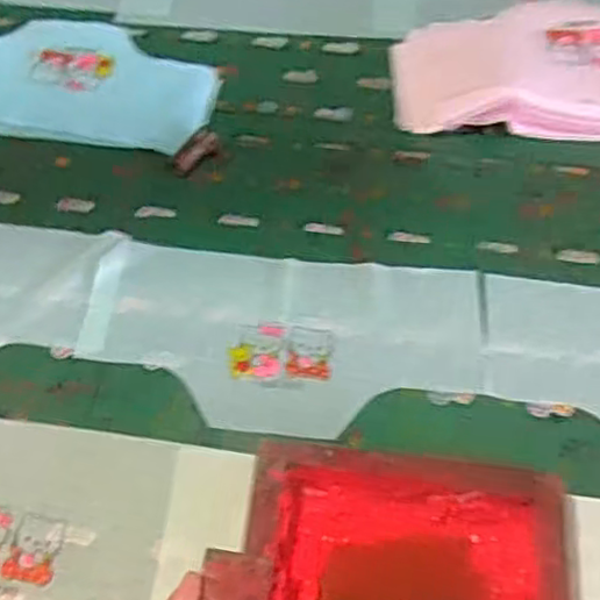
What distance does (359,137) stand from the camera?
77.1 centimetres

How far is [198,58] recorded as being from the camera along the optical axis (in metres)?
0.837

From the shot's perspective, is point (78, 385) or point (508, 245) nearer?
point (78, 385)

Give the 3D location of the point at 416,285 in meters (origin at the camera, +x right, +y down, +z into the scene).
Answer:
(0.099, -0.012, 0.670)

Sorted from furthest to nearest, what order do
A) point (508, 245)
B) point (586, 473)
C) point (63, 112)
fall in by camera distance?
point (63, 112)
point (508, 245)
point (586, 473)

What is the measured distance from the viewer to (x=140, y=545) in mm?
527

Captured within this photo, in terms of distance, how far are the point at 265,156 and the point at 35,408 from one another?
1.075 ft

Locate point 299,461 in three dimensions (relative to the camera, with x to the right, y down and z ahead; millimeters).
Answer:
(-1, 113, 532)

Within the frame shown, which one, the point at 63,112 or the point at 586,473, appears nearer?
the point at 586,473

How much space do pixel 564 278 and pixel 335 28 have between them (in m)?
0.394

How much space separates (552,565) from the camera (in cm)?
49.6

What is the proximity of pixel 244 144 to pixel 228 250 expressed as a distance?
0.128 m

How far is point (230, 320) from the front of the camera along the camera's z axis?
0.645 metres

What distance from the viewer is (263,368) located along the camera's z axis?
0.619m

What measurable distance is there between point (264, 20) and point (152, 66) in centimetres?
14.6

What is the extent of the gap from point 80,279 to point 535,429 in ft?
1.297

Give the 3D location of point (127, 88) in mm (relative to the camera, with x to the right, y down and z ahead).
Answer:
(-179, -217, 797)

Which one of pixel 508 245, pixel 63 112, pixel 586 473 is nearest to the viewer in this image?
pixel 586 473

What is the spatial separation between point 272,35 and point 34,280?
398mm

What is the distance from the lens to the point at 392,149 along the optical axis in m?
0.763

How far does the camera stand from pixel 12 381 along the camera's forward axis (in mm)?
598

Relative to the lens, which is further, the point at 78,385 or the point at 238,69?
the point at 238,69

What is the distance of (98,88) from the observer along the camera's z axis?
2.611 ft
